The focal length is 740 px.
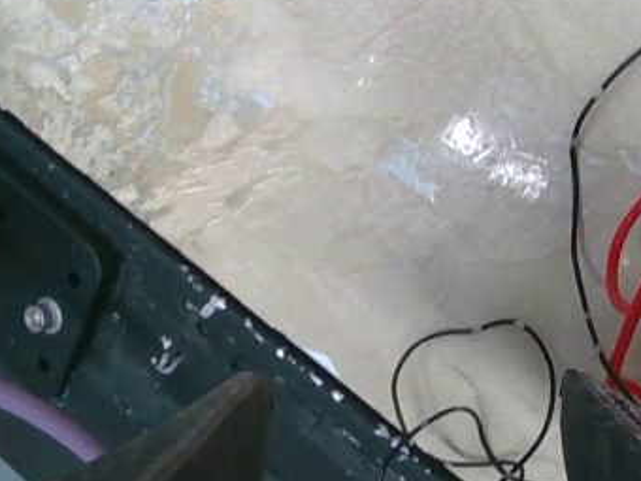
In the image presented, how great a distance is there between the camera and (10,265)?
0.29 m

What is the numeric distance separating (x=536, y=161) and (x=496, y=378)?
61 mm

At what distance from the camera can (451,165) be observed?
20.1 centimetres

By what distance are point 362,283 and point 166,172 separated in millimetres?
79

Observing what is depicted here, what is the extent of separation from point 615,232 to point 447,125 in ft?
0.17

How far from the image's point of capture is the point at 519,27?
0.19 m

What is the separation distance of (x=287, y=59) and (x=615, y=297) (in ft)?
0.38

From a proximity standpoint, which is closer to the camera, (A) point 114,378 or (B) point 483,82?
(B) point 483,82

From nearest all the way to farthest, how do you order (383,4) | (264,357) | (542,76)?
(542,76) < (383,4) < (264,357)

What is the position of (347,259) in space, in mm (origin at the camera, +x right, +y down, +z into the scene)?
(9, 6, 223)

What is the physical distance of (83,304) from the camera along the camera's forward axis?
0.27m

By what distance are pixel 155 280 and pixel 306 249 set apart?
6.1cm

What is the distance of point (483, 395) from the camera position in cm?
20.6

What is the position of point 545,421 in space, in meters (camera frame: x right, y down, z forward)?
(0.062, 0.050, 0.197)

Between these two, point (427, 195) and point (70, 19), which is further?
point (70, 19)

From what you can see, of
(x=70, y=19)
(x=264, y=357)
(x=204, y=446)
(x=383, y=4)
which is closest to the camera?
(x=204, y=446)

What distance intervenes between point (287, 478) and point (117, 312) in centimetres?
8.5

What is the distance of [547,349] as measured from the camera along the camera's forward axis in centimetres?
19.4

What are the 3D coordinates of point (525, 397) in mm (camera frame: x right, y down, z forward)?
(57, 44, 199)

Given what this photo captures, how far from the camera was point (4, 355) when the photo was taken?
0.30 m

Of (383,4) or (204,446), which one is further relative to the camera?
(383,4)

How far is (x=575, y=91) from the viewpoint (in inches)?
7.11

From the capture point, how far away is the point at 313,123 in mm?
222
